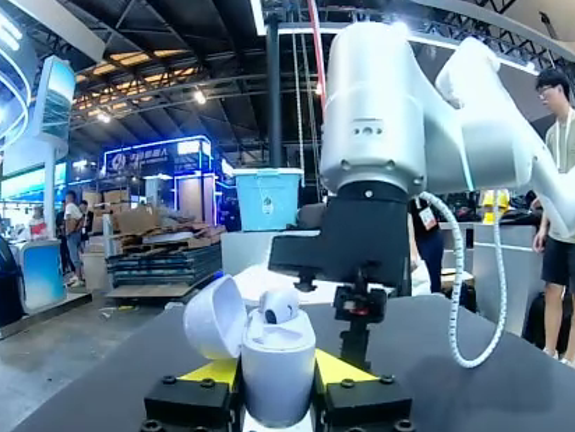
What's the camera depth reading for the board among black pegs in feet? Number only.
not found

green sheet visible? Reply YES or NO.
NO

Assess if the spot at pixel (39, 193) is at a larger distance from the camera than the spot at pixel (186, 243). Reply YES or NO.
YES

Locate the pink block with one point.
pink block not found

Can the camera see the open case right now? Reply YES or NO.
YES

